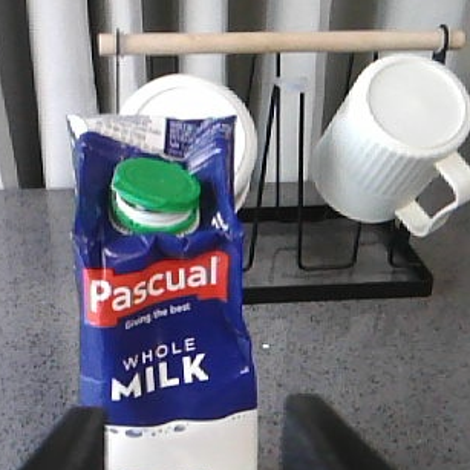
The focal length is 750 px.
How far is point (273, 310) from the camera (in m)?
0.522
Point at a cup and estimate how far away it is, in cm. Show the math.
Position in the image: (394, 135)
Endpoints: (365, 221), (454, 74)
Apparent size = √((454 - 365)² + (221 - 74)²) = 172 px
Real size ≈ 11.2 cm
Depth = focal length · real size / apparent size = 750 · 11.2 / 172 = 48.8 cm
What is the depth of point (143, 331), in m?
0.255
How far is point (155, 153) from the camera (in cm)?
27.2
